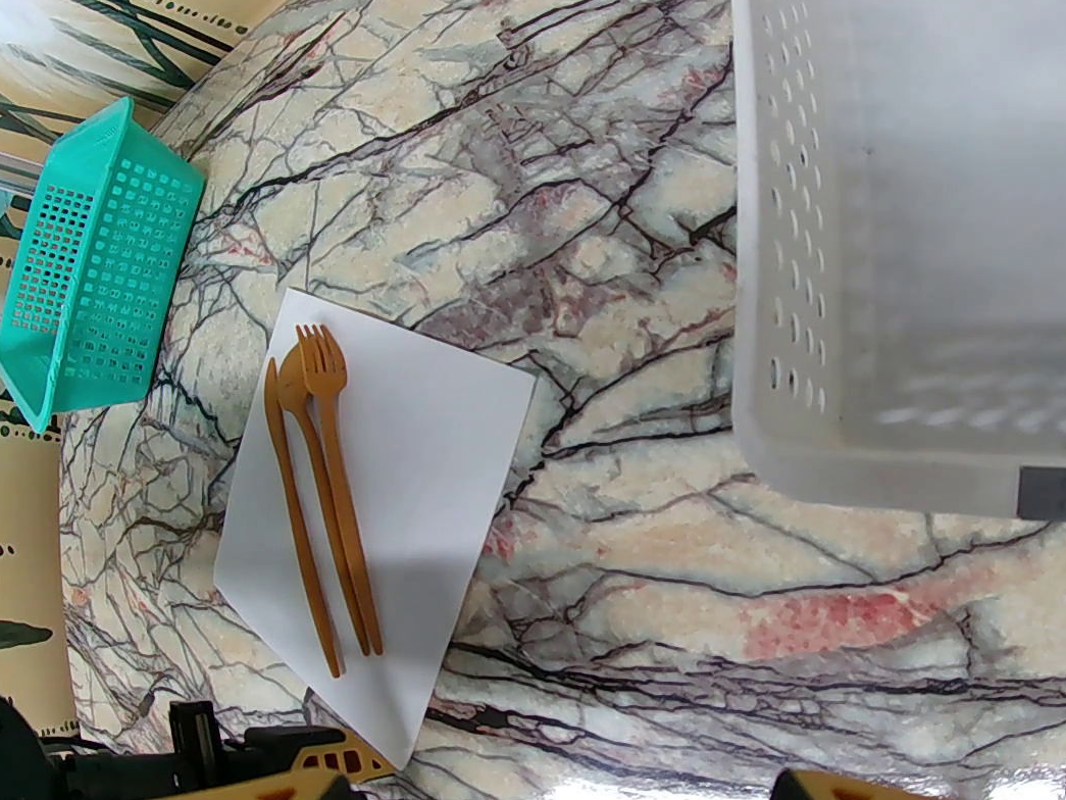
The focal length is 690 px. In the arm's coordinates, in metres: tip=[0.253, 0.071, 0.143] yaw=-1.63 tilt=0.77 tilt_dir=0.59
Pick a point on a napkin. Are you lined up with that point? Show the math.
Napkin: at (408, 461)
Spot straight below the gripper: (798, 605)
Error right in the picture ≈ -0.177 m
Error up in the picture ≈ 0.055 m
Picture right, in the arm's axes = (cos(yaw), sin(yaw)) = (cos(-1.63), sin(-1.63)) = (-0.059, -0.998)
Picture up, in the arm's axes = (-sin(yaw), cos(yaw)) = (0.998, -0.059)
Move = error right × picture right + error up × picture up = -0.177 × (-0.059, -0.998) + 0.055 × (0.998, -0.059) = (0.065, 0.173) m
Goal = tip + move = (0.253, 0.071) + (0.065, 0.173) = (0.318, 0.244) m
Length of the move = √(0.065² + 0.173²) = 0.185 m
Lined up (within 0.02 m)? 0.185 ≥ 0.02, so no
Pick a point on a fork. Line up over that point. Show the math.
Fork: at (319, 364)
Spot straight below the gripper: (798, 605)
Error right in the picture ≈ -0.233 m
Error up in the picture ≈ 0.104 m
Picture right, in the arm's axes = (cos(yaw), sin(yaw)) = (cos(-1.63), sin(-1.63)) = (-0.059, -0.998)
Picture up, in the arm's axes = (-sin(yaw), cos(yaw)) = (0.998, -0.059)
Move = error right × picture right + error up × picture up = -0.233 × (-0.059, -0.998) + 0.104 × (0.998, -0.059) = (0.118, 0.226) m
Goal = tip + move = (0.253, 0.071) + (0.118, 0.226) = (0.371, 0.297) m
Length of the move = √(0.118² + 0.226²) = 0.255 m
Lined up before moving (within 0.02 m)? 0.255 ≥ 0.02, so no
